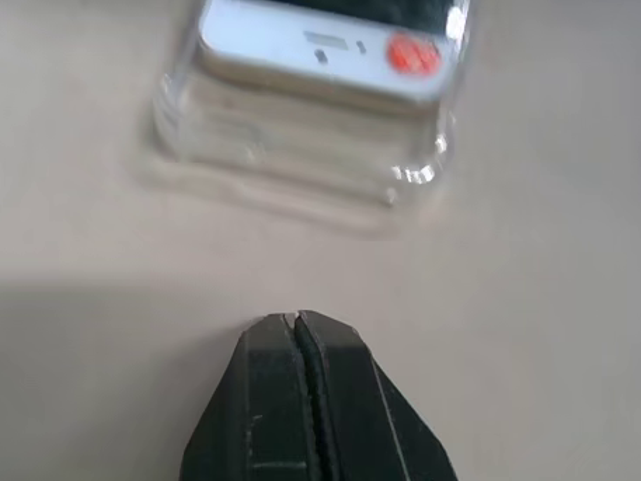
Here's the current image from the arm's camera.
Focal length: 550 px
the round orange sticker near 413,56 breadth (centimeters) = 1.1
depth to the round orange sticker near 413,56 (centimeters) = 11.3
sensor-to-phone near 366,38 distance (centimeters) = 11.4
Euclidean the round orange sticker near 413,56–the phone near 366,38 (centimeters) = 1.0
